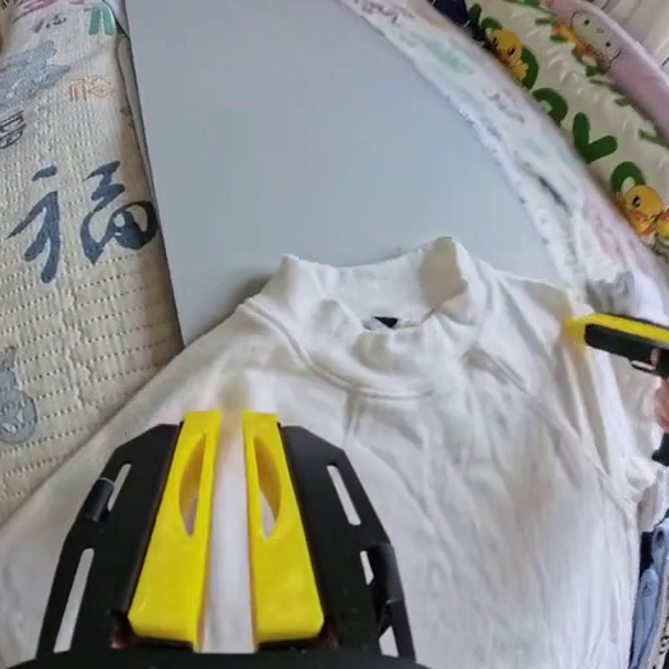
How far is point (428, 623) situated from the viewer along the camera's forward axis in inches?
7.74

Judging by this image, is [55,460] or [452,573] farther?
[452,573]

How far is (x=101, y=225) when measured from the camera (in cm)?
22.2

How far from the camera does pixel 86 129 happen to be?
0.25 meters

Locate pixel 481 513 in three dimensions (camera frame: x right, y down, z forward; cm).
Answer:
(12.0, 12.8, 24.8)

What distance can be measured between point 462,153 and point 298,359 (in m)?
0.41

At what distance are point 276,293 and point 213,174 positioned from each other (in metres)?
0.12

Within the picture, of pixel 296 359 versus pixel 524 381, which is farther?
pixel 524 381

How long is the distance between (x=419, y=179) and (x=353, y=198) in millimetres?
105

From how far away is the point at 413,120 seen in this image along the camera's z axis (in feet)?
1.44

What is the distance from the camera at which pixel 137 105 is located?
0.28m

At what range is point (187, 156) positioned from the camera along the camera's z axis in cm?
26.6

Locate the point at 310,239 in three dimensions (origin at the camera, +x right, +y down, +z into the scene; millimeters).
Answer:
(-16, -73, 276)

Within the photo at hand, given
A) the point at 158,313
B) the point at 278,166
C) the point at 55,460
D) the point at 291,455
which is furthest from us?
the point at 278,166

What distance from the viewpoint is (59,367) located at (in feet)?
0.57

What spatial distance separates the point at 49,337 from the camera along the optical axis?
0.588ft

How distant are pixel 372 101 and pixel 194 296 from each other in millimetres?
364

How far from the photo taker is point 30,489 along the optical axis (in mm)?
141

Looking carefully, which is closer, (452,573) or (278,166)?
(452,573)

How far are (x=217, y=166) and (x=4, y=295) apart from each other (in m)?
0.19

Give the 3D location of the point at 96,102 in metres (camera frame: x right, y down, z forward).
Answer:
(-0.209, -0.247, 0.268)

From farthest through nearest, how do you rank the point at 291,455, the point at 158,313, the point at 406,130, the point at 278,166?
1. the point at 406,130
2. the point at 278,166
3. the point at 158,313
4. the point at 291,455

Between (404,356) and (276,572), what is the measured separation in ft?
0.65
